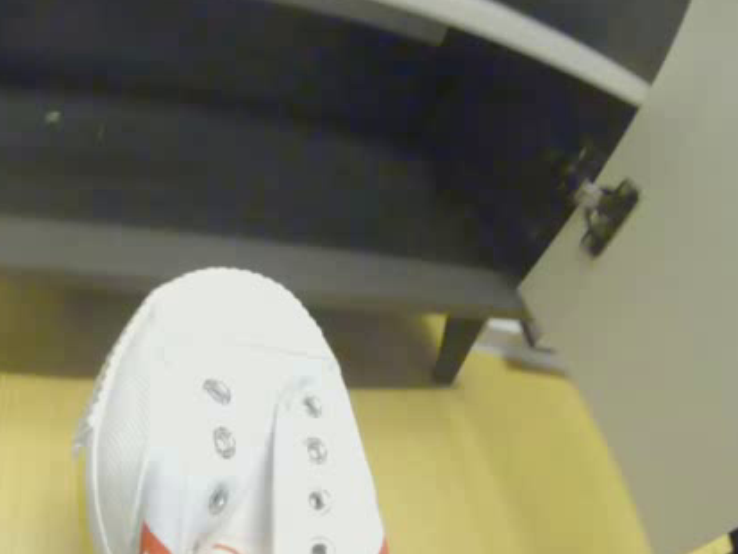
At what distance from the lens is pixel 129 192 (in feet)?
0.89

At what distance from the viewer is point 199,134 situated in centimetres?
34.5

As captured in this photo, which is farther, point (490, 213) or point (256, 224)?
point (490, 213)

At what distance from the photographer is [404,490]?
34.4 cm

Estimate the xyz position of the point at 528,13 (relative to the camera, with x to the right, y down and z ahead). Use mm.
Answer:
(133, -206, 365)

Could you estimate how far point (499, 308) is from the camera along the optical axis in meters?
0.33

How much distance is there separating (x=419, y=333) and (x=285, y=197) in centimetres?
19.6

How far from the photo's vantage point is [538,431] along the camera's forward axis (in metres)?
0.44

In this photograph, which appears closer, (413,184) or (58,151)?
(58,151)

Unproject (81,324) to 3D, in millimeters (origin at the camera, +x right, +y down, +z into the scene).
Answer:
(-183, 35, 331)

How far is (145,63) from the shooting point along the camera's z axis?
15.62 inches

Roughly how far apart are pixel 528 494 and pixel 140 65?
469 mm

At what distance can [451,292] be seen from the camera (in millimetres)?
318

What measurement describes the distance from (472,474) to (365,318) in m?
0.16

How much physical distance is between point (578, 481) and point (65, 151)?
453 millimetres

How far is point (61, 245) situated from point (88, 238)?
1.4cm

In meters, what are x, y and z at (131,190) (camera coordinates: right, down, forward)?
(-0.120, -0.052, 0.272)

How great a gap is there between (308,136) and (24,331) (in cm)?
25.3

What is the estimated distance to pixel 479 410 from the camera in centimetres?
42.6

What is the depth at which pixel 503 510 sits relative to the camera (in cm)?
36.5

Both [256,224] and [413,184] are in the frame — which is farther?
[413,184]
